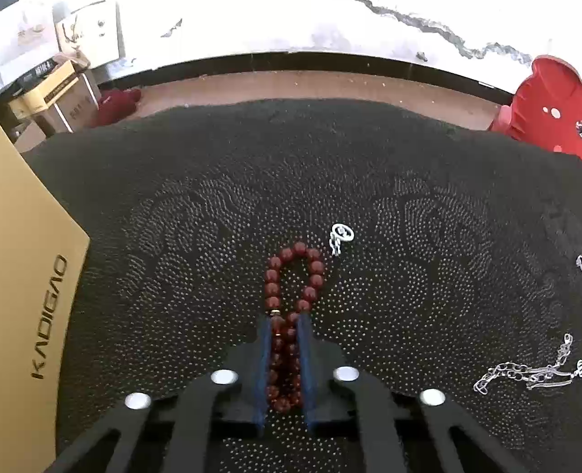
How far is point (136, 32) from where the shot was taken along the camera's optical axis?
942 millimetres

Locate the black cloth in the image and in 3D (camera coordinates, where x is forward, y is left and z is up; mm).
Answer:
[415,176], at (187, -91, 45)

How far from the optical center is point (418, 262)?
15.0 cm

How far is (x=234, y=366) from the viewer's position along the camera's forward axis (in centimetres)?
8.1

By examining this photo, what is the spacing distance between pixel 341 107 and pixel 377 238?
14.2 cm

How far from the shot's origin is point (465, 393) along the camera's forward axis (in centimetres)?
10.8

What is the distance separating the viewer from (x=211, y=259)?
15.1 cm

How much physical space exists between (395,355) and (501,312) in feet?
0.262

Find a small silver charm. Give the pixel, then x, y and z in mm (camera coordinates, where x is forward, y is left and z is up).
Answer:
[341,236], at (158, -29, 0)

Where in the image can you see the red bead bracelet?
[293,276]

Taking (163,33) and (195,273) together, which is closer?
(195,273)

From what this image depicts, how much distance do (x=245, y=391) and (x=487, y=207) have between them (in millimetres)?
206

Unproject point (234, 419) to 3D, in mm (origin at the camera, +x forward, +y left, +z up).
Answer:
(60, 14, -47)

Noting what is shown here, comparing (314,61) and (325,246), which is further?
(314,61)

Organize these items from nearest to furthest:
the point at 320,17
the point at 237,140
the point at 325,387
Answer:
1. the point at 325,387
2. the point at 237,140
3. the point at 320,17

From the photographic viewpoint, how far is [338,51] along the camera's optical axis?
112.1 cm

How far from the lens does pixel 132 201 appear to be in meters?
0.177

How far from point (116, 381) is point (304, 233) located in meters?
0.135

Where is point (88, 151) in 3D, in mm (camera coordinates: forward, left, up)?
(219, 203, 90)

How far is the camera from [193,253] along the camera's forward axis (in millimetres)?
153
